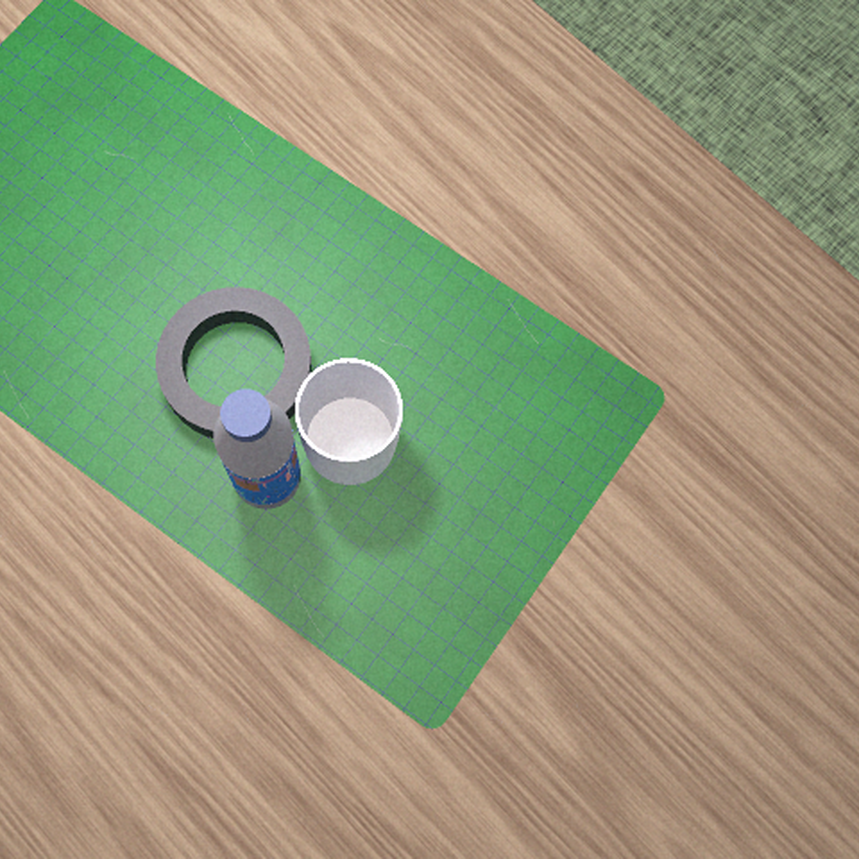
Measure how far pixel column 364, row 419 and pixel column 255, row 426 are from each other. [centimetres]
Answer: 17.3 cm
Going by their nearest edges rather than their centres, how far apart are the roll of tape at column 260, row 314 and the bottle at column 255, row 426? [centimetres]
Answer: 0.4 cm
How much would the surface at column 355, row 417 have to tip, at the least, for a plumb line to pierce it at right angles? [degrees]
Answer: 0°
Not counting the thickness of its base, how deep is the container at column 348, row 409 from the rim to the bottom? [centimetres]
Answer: 7.4 cm
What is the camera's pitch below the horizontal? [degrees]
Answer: 73°
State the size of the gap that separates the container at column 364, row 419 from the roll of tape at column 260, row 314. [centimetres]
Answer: 1.0 cm
